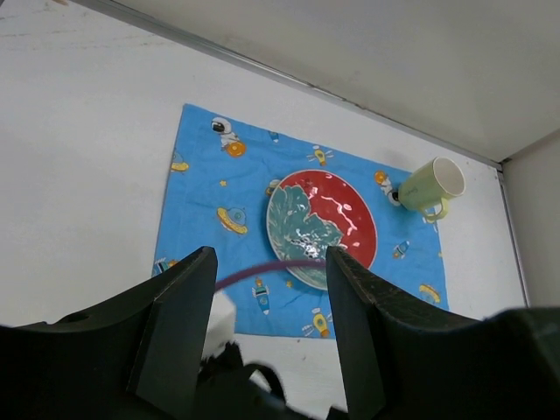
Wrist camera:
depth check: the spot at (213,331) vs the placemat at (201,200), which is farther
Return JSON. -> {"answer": "placemat at (201,200)"}
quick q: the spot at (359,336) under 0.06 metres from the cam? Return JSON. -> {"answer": false}
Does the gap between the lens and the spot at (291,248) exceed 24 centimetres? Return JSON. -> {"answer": true}
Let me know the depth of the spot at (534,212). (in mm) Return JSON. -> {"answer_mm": 860}
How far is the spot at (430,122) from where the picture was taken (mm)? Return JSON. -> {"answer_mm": 837}
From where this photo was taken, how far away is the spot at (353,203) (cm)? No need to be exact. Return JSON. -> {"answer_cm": 64}
